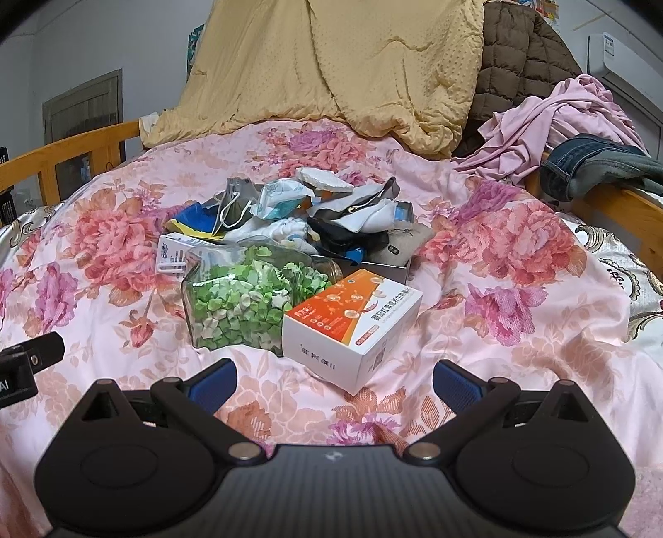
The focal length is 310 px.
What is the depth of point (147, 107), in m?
1.211
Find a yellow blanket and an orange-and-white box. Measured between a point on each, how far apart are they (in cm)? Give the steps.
Yellow blanket: pixel (376, 66), depth ≈ 88.8 cm
Orange-and-white box: pixel (342, 333), depth ≈ 23.0 cm
Offset in the image plane ≈ 84.1 cm
Depth offset = 88.8 − 23.0 = 65.8 cm
Straight-line distance = √(offset in the image plane² + depth offset²) = √(84.1² + 65.8²) = 106.8 cm
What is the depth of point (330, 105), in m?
0.845
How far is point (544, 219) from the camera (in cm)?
34.1
